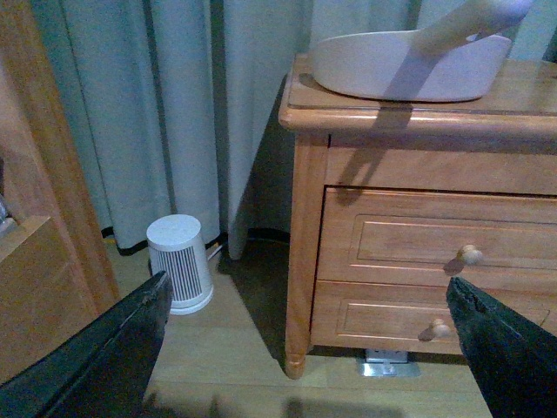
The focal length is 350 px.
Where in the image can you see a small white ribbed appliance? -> column 180, row 262
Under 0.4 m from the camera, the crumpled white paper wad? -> I can't spot any crumpled white paper wad.
